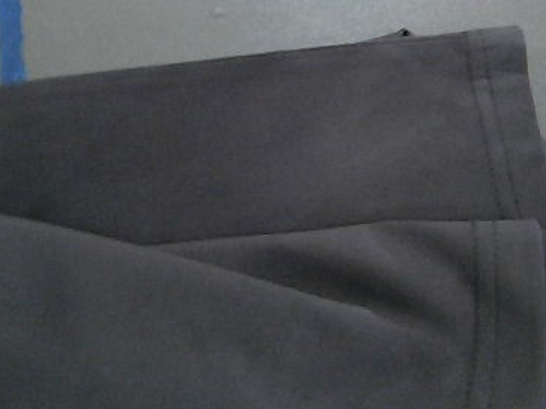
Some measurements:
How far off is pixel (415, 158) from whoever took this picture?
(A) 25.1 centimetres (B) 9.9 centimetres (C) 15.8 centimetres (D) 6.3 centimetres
(A)
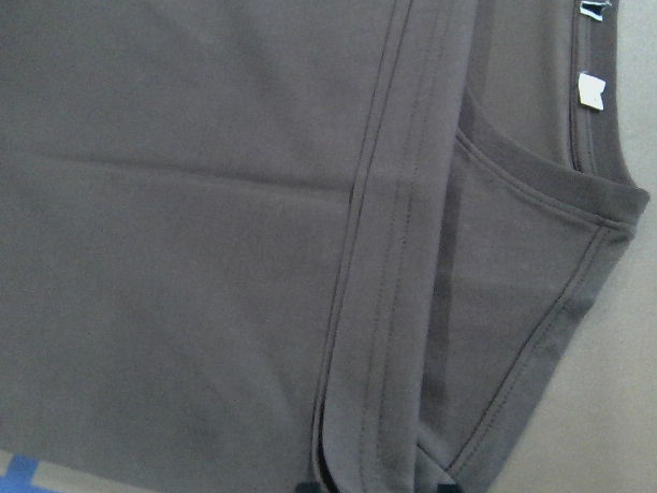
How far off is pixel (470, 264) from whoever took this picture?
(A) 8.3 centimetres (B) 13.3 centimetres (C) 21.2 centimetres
(C)
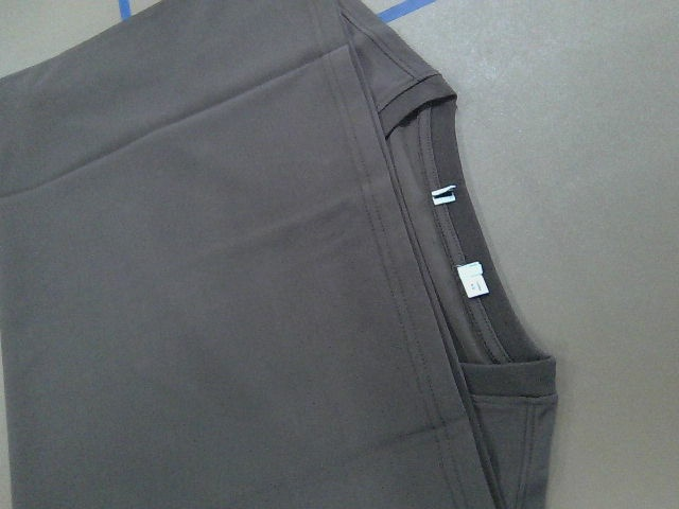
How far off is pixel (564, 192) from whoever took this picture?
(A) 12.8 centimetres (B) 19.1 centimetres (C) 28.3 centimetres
(C)
